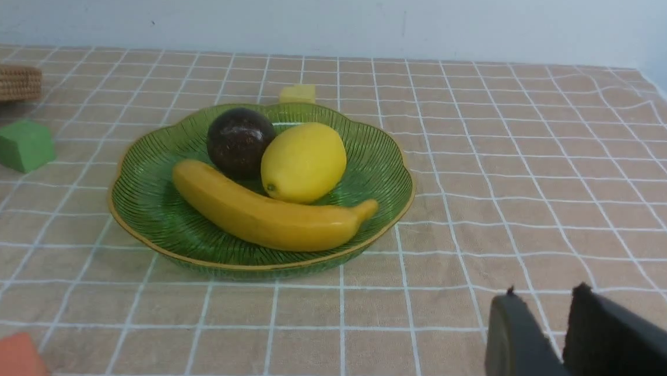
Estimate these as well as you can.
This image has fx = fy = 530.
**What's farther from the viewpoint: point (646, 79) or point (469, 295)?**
point (646, 79)

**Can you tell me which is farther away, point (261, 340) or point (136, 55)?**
point (136, 55)

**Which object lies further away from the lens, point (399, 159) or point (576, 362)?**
point (399, 159)

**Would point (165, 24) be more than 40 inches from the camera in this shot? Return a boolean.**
false

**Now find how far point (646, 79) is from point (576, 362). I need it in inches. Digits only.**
29.5

